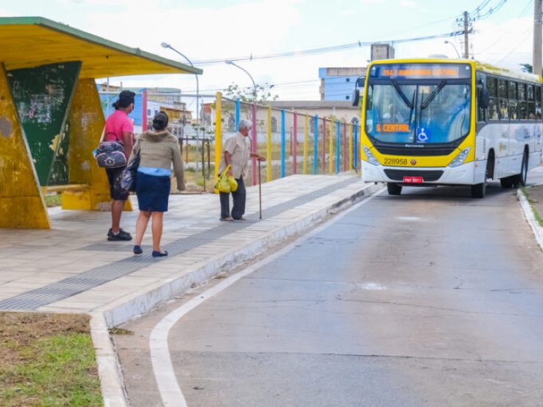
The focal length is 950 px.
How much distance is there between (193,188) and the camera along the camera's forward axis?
2496 cm

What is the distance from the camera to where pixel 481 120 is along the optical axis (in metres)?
22.2

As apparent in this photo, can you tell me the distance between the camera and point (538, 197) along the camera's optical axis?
2218cm

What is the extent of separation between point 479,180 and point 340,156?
67.5 feet

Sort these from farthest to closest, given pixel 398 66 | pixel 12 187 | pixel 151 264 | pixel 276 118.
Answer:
pixel 276 118, pixel 398 66, pixel 12 187, pixel 151 264

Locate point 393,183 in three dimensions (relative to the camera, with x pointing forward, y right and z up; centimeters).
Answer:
(2392, 307, 50)

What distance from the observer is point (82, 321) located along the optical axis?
7.23 m

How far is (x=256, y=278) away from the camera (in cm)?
1069

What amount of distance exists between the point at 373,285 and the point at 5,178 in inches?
252

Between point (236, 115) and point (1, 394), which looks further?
point (236, 115)

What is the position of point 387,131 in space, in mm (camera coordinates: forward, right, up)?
(22373, 2731, 1683)

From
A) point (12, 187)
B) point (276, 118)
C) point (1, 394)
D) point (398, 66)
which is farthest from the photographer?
point (276, 118)

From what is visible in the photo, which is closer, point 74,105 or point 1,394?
point 1,394

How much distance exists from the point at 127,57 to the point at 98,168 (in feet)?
10.1

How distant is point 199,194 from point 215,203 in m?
2.79

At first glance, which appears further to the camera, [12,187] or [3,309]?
[12,187]

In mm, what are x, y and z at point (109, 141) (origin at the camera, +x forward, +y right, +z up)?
(12806, -2189, 838)

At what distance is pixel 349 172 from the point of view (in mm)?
40036

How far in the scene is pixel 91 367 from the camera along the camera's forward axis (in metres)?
5.93

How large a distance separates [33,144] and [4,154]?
50.9 inches

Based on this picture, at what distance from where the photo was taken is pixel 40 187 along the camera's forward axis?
14.2 meters

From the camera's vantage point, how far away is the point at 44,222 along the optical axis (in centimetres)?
1407

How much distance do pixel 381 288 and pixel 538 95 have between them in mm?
21770
